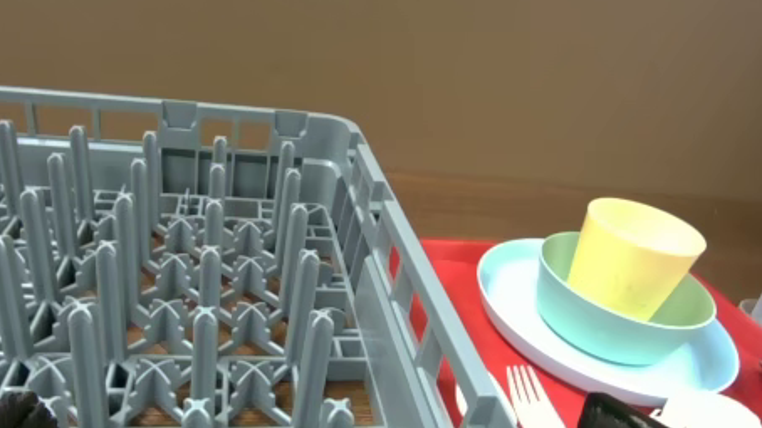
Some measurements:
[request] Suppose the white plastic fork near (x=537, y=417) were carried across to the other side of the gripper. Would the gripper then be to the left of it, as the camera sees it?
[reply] no
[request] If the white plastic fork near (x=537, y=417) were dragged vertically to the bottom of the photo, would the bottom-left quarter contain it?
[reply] no
